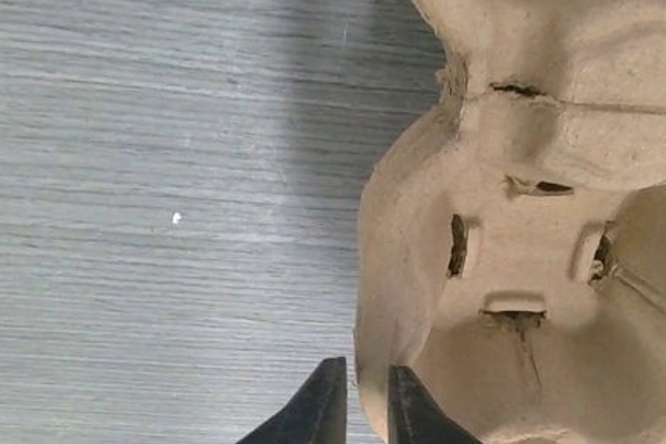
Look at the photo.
approach-axis distance from the fingertips to the tan pulp cup carrier ... 1.7 in.
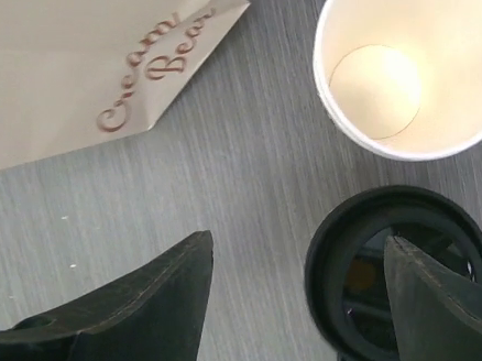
approach-axis distance from the fingertips to the cup at x=411, y=95 ... 6.3 in.
